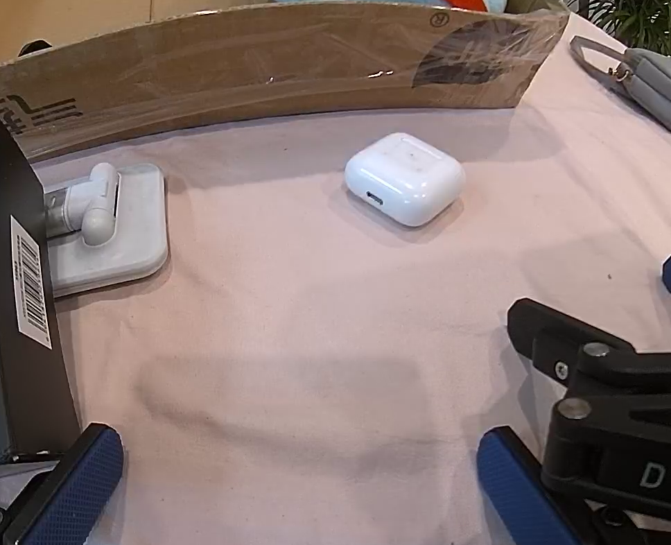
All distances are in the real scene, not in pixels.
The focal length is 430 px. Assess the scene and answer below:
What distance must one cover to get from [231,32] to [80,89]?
76mm

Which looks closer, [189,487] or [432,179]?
[189,487]

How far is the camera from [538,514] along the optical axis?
0.247ft

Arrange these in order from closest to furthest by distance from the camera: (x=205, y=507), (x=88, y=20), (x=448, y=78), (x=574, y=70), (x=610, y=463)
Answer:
(x=610, y=463) < (x=205, y=507) < (x=448, y=78) < (x=88, y=20) < (x=574, y=70)

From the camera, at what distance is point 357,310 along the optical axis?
0.15 metres

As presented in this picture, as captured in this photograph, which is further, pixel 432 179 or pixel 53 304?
pixel 432 179

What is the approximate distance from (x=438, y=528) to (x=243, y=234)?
131 millimetres

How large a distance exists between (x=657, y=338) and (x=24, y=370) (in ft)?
0.78

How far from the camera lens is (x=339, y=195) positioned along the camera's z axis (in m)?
0.19

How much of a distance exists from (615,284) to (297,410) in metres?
0.15

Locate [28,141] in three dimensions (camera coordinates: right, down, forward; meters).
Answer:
(-0.163, -0.074, 0.180)

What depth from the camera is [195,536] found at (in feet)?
0.33

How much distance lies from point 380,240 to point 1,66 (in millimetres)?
184

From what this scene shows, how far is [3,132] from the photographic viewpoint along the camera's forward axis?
103mm

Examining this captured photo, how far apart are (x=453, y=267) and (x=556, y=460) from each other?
0.10 m

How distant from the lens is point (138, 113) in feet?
0.63

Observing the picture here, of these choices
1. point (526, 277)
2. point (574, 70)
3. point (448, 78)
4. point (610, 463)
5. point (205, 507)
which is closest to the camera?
point (610, 463)

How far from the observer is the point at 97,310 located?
0.14m

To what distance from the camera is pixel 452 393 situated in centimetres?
13.5

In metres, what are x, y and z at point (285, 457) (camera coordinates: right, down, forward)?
(-0.014, 0.055, 0.118)

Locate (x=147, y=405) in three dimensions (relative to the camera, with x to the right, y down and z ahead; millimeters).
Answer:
(-60, 42, 124)

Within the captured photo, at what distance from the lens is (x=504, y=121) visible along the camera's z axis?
0.827ft
